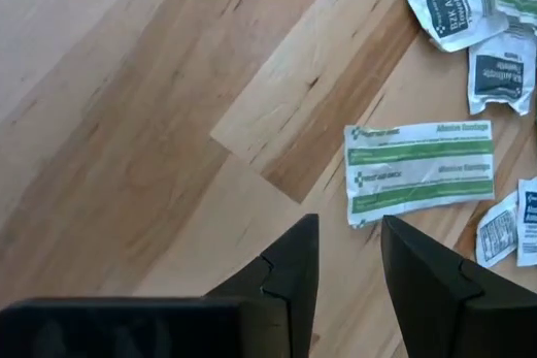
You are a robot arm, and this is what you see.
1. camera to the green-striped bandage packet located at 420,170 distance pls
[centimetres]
It's about 16 centimetres away.
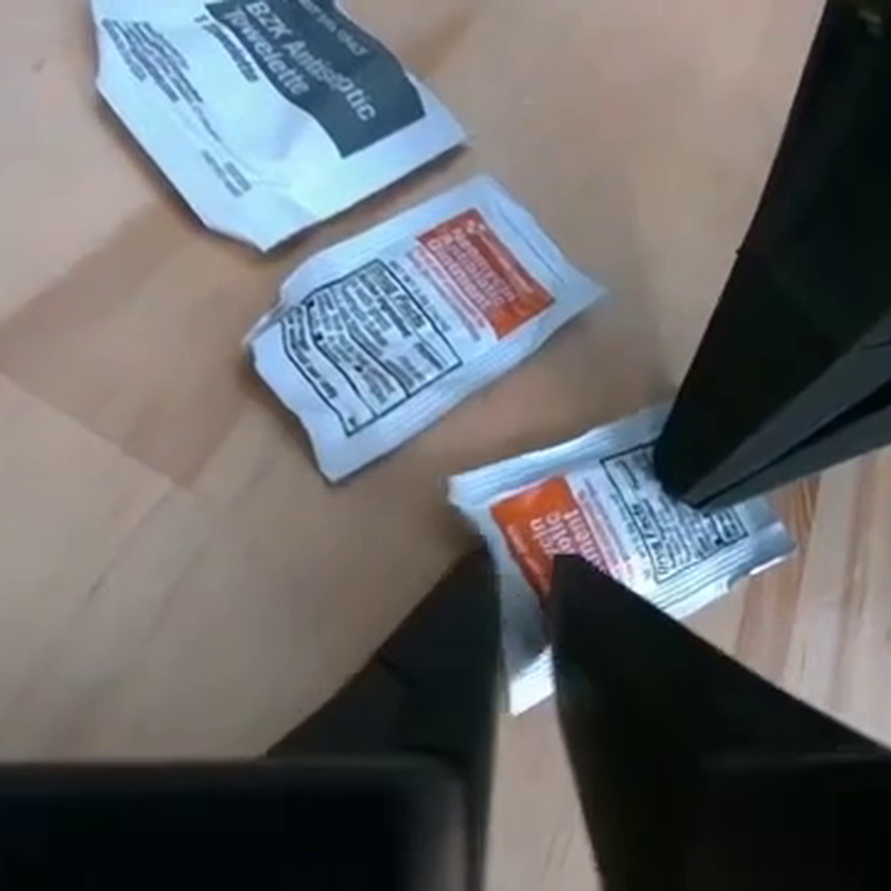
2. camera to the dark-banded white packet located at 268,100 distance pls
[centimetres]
It's about 13 centimetres away.
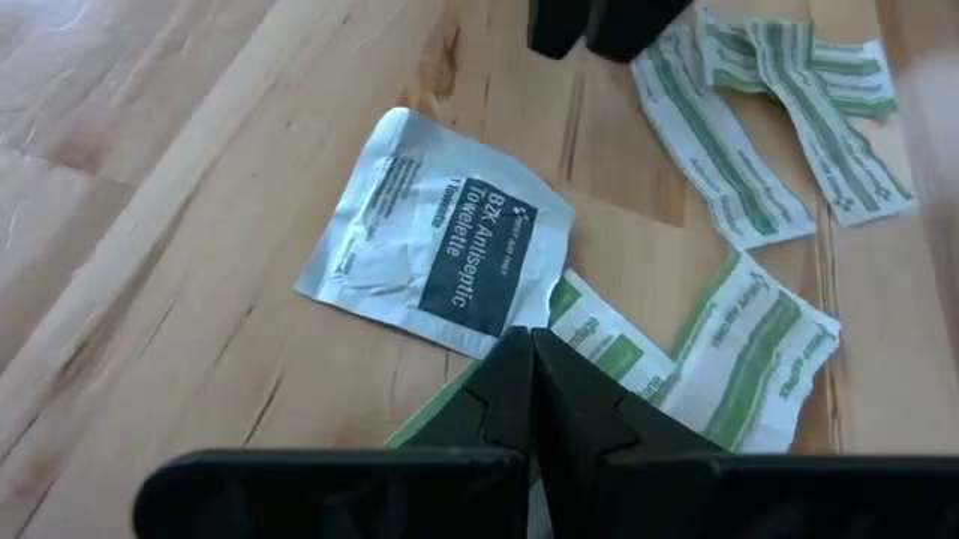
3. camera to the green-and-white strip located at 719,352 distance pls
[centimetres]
It's about 12 centimetres away.
